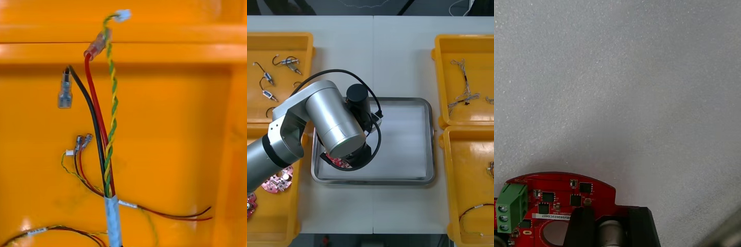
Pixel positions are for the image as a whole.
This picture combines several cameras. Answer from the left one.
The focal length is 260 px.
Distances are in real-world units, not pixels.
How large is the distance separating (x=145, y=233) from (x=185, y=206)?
0.201 ft

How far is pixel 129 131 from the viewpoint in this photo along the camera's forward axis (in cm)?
28.6

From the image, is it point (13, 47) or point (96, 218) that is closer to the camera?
point (13, 47)

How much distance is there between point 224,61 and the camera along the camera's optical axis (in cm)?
21.2

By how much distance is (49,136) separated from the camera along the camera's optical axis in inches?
11.05

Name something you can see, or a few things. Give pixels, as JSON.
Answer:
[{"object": "cable", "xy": [110, 139]}]

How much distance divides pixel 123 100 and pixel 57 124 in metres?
0.078

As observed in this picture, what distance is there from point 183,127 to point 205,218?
125 mm

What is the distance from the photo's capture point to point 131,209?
30.8 cm

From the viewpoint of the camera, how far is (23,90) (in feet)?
0.878

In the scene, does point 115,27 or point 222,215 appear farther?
point 222,215

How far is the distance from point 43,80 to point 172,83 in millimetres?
138

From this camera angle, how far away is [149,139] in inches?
11.43

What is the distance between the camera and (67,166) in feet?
0.950

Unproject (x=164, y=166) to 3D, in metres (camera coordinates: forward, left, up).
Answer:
(0.299, -0.049, -0.050)

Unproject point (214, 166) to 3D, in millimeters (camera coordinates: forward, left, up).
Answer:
(303, -108, -51)

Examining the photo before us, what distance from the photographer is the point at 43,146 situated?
283mm
